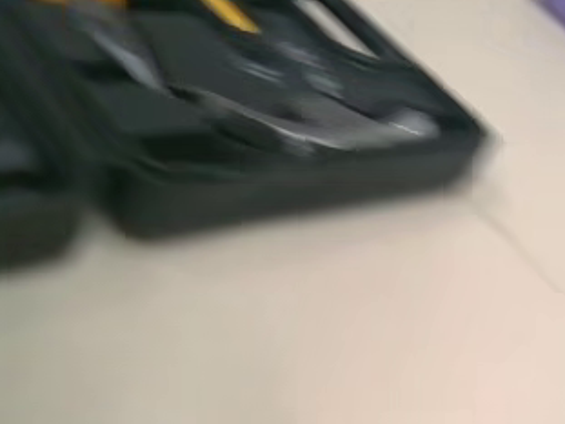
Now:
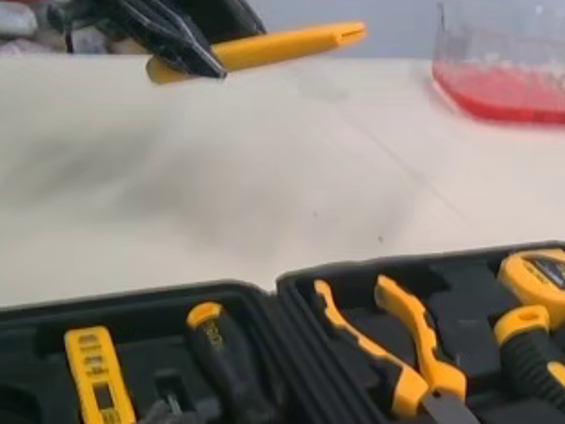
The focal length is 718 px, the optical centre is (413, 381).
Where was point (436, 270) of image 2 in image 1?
out of view
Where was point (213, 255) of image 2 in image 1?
out of view
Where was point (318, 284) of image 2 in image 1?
out of view
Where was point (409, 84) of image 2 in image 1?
out of view
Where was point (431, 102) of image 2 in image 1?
out of view
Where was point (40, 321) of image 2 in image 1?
out of view
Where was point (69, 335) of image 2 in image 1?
out of view
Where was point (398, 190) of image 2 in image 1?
out of view
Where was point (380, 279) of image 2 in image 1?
out of view
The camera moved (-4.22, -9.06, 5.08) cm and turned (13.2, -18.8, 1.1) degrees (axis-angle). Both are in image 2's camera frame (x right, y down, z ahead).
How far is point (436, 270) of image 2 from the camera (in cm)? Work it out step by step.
Same point in image 1: out of view, so can't triangulate
Depth by eye ≈ 38.8 cm
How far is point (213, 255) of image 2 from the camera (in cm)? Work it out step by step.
Same point in image 1: out of view, so can't triangulate
Depth by eye ≈ 41.2 cm
